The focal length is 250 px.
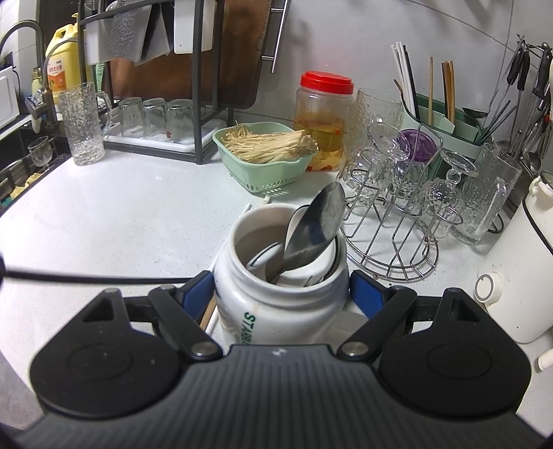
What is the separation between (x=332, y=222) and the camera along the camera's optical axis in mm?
104

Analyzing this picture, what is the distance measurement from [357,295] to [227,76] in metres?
0.434

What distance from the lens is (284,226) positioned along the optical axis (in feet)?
0.483

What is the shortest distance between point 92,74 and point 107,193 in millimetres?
297

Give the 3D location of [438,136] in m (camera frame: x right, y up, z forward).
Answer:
(0.249, 0.120, 0.333)

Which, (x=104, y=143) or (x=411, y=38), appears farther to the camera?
(x=104, y=143)

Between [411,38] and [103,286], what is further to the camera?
[411,38]

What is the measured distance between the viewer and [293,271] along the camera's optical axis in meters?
0.123

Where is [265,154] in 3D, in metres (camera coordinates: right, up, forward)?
(-0.019, 0.082, 0.351)

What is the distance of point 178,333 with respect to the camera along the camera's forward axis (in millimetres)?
62

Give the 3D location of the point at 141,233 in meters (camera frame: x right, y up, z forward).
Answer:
(-0.177, -0.026, 0.291)

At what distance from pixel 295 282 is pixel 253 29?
441 millimetres

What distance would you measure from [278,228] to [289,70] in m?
0.421

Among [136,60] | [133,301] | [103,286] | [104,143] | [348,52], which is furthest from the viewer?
[104,143]

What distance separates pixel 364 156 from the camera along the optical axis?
319mm

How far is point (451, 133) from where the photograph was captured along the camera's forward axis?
1.076ft

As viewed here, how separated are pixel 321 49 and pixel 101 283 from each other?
51.1 centimetres

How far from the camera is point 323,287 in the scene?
0.351 feet

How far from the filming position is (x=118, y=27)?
0.966ft

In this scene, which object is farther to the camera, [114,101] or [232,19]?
[114,101]

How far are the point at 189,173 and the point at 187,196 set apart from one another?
0.217 feet

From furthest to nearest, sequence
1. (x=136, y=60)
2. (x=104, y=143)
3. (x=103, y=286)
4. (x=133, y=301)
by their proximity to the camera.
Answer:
1. (x=104, y=143)
2. (x=136, y=60)
3. (x=103, y=286)
4. (x=133, y=301)

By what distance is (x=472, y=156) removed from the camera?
0.334 meters
